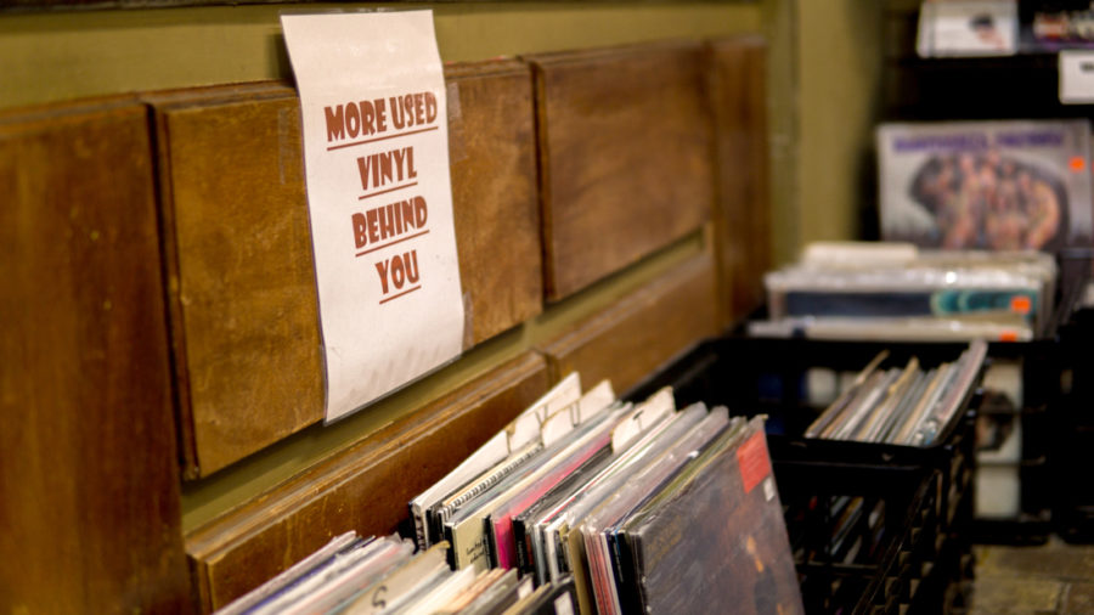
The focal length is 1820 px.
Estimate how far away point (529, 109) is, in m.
1.62
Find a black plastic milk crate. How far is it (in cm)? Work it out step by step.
Location: (793, 407)
Edges: (676, 359), (973, 453)
Span in the image = √((973 − 676)² + (453 − 359)²) = 312 px
Real span ≈ 33.3 cm
Distance = focal length × real span ÷ span in the image = 1820 × 33.3 ÷ 312 = 194.2 cm
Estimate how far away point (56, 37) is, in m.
1.18
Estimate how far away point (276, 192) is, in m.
1.32
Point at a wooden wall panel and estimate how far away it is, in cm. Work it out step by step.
Location: (274, 247)
Edges: (175, 327), (533, 127)
Span in the image = √((533 − 175)² + (327 − 127)²) = 410 px
Real span ≈ 29.5 cm
Distance = focal length × real span ÷ span in the image = 1820 × 29.5 ÷ 410 = 131.0 cm
